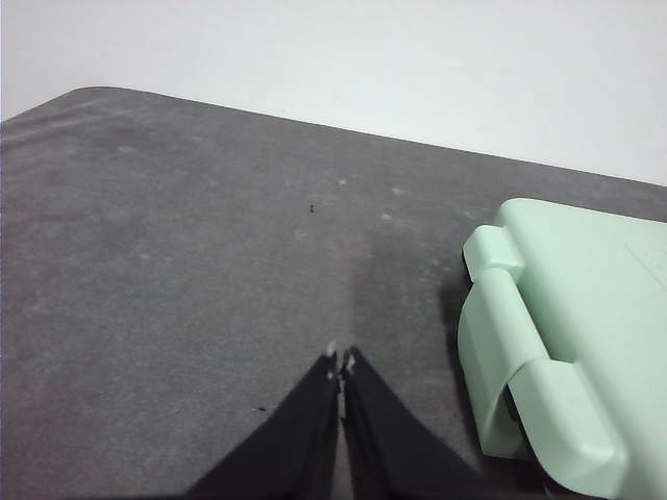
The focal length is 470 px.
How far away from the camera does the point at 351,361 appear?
0.11 metres

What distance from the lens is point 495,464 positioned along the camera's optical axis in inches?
10.01

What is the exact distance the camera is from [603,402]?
0.19 m

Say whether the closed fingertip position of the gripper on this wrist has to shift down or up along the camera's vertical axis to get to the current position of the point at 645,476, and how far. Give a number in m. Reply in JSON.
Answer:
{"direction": "down", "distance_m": 0.047}

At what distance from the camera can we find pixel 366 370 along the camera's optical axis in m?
0.10

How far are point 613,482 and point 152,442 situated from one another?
0.20 metres

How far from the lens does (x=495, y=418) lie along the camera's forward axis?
0.23m

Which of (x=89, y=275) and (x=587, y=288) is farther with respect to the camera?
(x=89, y=275)

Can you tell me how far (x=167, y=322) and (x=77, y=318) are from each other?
5.2 centimetres

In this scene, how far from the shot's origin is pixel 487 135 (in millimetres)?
709

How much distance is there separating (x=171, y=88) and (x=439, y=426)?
0.61 meters

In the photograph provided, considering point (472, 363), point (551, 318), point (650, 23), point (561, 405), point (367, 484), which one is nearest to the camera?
point (367, 484)

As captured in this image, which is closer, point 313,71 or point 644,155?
point 313,71

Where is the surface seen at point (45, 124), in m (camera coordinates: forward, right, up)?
(0.530, -0.330, 0.141)

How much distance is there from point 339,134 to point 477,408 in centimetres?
49.5

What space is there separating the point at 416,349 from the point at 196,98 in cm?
53.8

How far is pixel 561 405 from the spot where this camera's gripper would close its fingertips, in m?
0.11

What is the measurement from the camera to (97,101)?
623mm

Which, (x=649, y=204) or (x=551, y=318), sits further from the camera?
(x=649, y=204)

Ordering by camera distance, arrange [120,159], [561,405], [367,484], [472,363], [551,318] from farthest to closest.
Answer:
[120,159] > [472,363] > [551,318] > [561,405] > [367,484]

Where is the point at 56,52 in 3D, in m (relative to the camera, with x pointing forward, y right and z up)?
(0.662, -0.397, 0.277)

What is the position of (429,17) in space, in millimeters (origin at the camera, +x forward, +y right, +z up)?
(626, 116, 308)

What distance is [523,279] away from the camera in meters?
0.27

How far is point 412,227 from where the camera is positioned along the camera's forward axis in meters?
0.47

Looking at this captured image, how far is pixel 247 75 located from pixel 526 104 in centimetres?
40.1

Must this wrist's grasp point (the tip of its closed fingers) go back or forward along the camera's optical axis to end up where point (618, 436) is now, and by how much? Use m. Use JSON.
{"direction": "forward", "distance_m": 0.051}

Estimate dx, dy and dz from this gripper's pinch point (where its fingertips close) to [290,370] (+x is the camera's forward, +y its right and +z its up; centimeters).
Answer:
(16.3, -3.2, -4.3)
